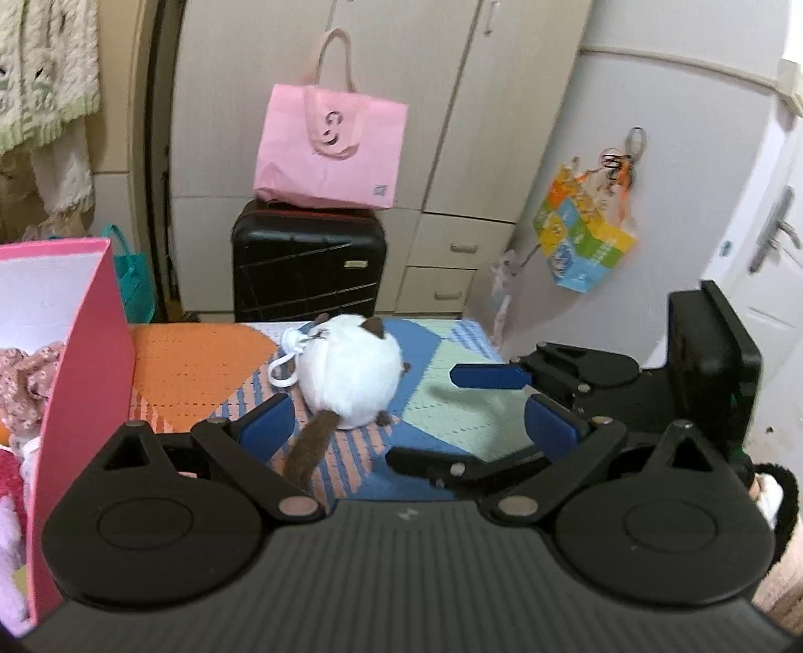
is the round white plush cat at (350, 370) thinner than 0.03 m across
No
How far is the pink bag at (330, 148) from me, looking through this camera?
Approx. 0.75 m
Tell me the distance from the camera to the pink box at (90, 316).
Approx. 0.15 m
